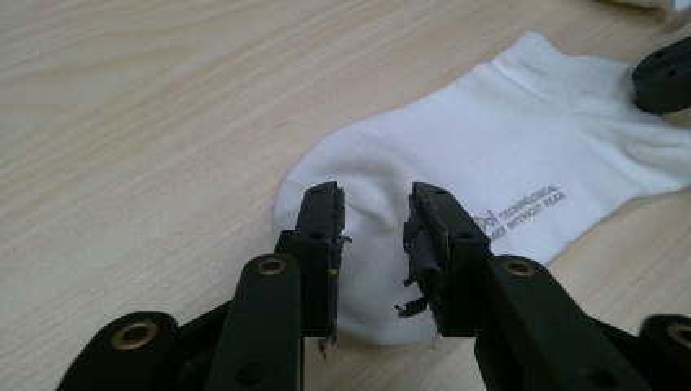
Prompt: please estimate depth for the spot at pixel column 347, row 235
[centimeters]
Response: Approximately 10.8 centimeters.

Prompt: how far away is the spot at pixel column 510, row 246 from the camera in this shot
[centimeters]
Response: I'd say 12.8 centimeters.

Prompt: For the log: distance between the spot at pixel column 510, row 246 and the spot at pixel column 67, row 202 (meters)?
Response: That's roughly 0.156 meters.

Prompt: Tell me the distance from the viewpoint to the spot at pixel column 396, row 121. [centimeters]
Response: 15.1 centimeters.

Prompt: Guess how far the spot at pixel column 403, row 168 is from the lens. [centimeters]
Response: It's roughly 12.9 centimeters from the lens.

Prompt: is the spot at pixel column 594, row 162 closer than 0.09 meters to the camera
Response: No

